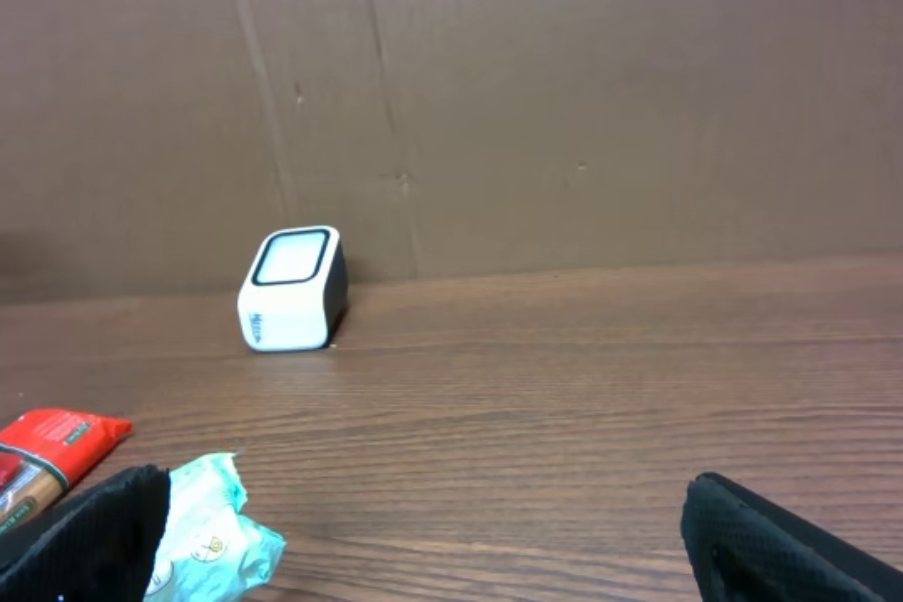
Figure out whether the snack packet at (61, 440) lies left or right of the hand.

left

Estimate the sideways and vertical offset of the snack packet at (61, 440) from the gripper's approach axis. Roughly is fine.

11 inches to the left; 8 inches down

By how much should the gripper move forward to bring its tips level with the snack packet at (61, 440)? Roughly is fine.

~10 inches

